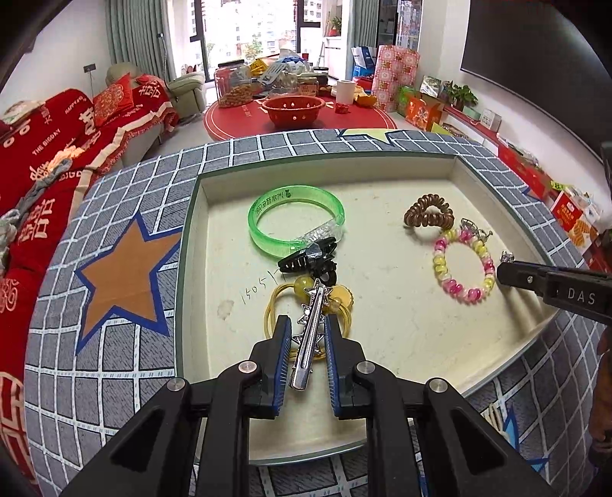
Q1. How far away from the viewer does the silver hair clip @ 309,337 sit?
A1. 114mm

Q2. How far away from the viewer does the surface at 394,127 sit?
A2. 649mm

Q3. How far away from the viewer does the surface at 210,200 sit?
A3. 203mm

Q4. How far away from the viewer does the surface at 191,119 sit?
A4. 1881mm

Q5. How far away from the viewer does the surface at 153,210 sit?
A5. 212mm

Q6. How far away from the viewer does the surface at 469,105 sit?
A6. 1452mm

Q7. Estimate how far from the lens the surface at 439,342 is.
A7. 130mm

